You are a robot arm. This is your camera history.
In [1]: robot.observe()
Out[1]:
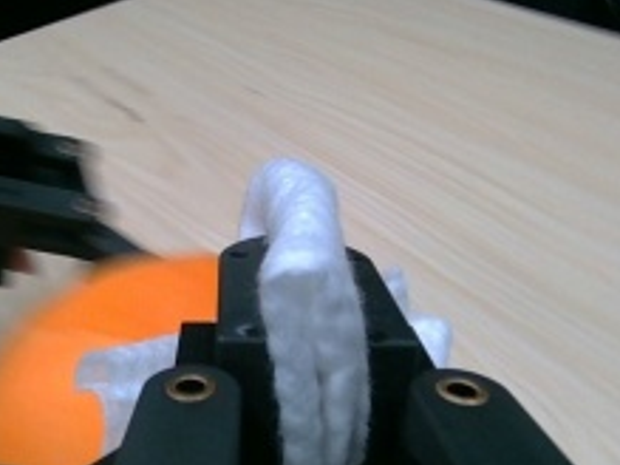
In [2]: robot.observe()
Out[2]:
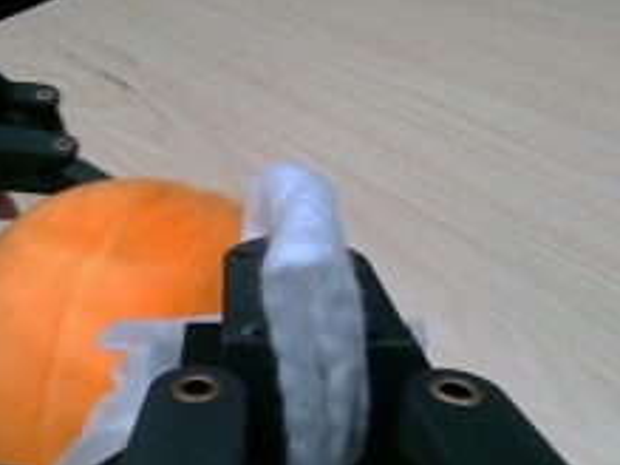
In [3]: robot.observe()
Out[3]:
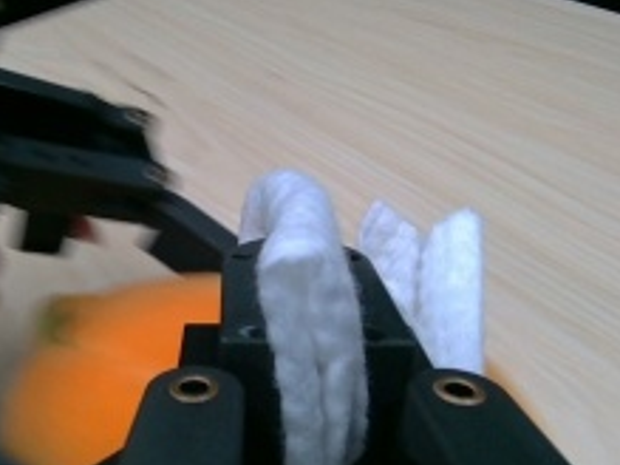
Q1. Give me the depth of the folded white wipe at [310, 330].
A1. about 7.6 cm

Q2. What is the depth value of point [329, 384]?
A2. about 7.6 cm

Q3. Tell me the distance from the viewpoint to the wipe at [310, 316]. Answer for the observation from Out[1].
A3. about 7.7 cm

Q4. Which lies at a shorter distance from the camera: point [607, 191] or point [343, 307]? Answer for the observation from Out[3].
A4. point [343, 307]

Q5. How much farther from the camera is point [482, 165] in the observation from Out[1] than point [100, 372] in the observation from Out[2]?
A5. 27.0 cm

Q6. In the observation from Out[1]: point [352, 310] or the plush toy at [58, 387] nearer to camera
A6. point [352, 310]

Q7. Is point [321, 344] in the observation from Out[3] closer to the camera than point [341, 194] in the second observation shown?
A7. yes

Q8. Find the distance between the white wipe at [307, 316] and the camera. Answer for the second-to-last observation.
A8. about 7.8 cm

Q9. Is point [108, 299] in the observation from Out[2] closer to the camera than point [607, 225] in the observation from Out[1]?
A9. yes

